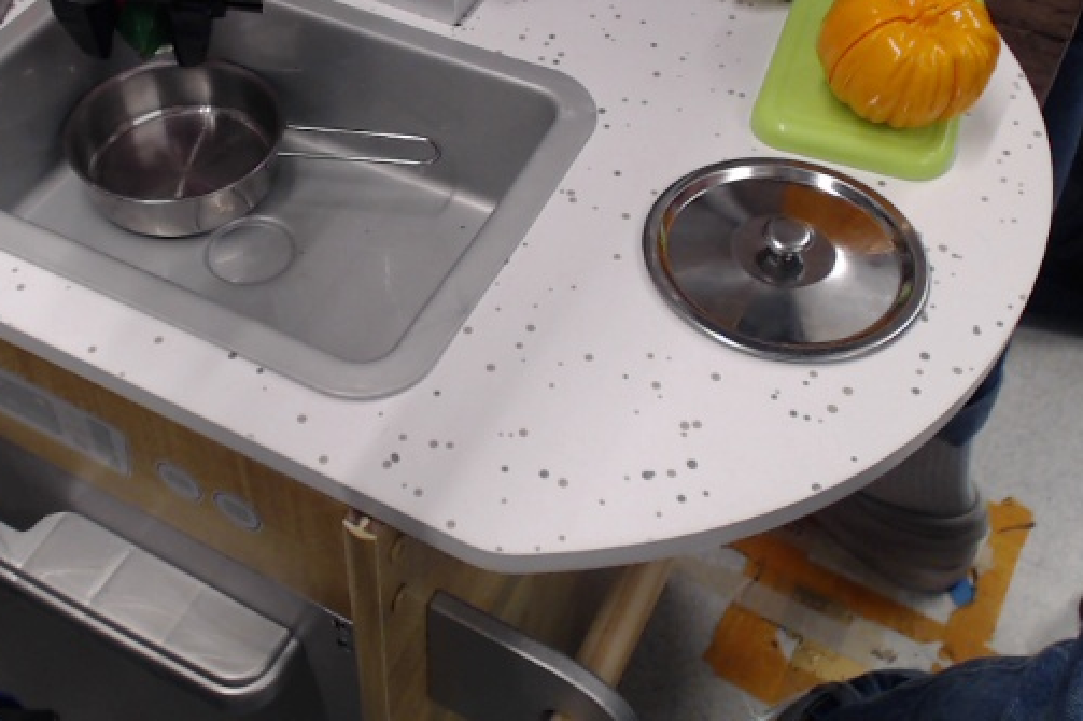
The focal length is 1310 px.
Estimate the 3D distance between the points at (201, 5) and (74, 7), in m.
0.05
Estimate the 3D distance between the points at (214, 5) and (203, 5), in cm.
1.0
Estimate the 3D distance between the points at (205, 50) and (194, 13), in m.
0.03
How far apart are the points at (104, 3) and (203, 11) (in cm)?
6.4
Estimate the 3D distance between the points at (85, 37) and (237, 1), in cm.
6.8
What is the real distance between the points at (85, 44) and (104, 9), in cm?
1.9
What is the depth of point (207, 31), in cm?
51.6
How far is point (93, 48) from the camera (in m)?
0.54
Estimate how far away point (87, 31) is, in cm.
52.5
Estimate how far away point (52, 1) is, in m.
0.51
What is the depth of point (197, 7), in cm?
50.3
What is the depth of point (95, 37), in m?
0.54
